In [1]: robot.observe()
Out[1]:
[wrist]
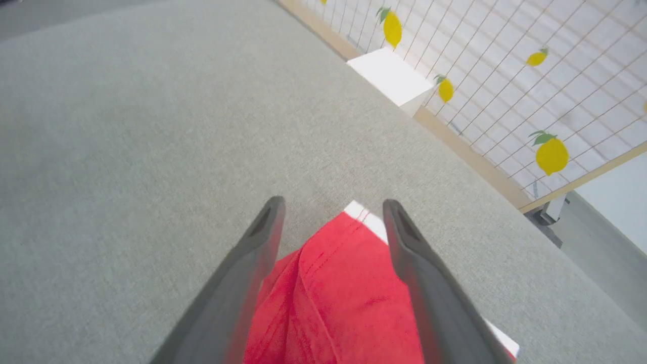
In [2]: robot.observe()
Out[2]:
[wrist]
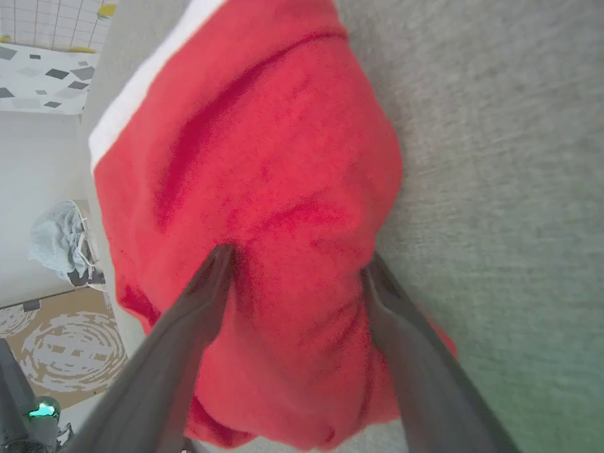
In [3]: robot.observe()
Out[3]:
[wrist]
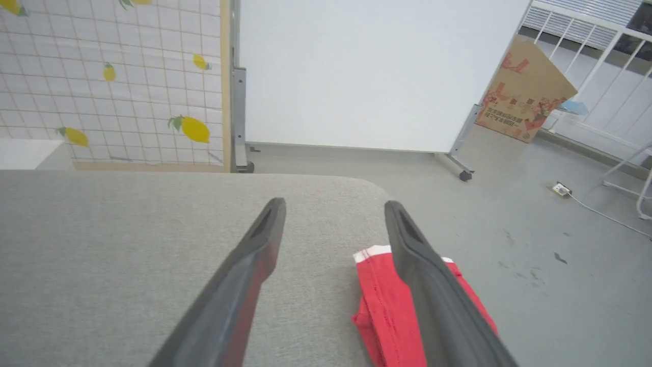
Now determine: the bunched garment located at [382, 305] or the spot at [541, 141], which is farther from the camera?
the spot at [541, 141]
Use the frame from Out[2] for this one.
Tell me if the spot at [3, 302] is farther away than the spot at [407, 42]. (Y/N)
Y
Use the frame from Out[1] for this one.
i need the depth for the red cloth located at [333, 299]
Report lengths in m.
0.155 m
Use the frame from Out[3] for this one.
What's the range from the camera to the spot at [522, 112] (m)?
1.872 m
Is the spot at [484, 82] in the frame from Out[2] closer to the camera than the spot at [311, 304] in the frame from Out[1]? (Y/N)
Y
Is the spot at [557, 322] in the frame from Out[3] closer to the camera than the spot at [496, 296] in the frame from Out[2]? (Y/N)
N
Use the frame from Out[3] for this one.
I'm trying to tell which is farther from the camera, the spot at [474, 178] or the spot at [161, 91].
the spot at [474, 178]
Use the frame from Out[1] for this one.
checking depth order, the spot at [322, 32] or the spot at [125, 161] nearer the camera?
the spot at [125, 161]
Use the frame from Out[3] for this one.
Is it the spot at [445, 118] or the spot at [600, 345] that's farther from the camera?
the spot at [445, 118]
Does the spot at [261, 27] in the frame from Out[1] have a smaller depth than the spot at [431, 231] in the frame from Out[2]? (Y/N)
N
